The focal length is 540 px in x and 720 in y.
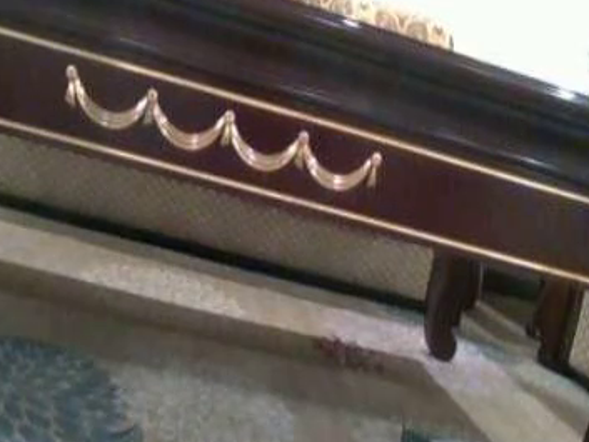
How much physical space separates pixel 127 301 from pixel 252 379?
0.41 metres

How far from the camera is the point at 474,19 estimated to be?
2.90 meters

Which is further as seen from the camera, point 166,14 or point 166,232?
point 166,232

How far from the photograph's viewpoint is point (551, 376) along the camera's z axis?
174.1cm

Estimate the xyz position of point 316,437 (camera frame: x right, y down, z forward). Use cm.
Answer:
(3.8, 28.5, 93.2)

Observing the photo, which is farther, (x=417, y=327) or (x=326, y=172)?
(x=417, y=327)

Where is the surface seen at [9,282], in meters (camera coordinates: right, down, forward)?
(-0.655, 0.105, 1.179)

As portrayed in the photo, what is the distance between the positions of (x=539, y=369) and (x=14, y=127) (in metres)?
1.66

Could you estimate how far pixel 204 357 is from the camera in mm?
1117

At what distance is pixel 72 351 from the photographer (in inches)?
38.02

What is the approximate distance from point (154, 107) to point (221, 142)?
99 mm

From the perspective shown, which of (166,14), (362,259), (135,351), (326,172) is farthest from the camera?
(362,259)

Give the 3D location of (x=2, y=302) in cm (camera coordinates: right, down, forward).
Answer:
(-61.0, 12.7, 107.0)

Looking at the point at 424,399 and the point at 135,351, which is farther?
the point at 424,399

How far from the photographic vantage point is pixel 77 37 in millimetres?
717

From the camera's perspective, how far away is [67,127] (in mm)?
725

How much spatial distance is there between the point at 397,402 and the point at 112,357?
61.5 cm

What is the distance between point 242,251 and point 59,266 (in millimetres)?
708

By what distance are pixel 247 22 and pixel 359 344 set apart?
926 mm

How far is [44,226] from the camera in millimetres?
1702

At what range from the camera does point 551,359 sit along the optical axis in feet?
6.03

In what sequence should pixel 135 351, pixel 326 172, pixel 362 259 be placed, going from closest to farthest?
pixel 326 172, pixel 135 351, pixel 362 259

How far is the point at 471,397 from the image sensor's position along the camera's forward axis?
1.35m
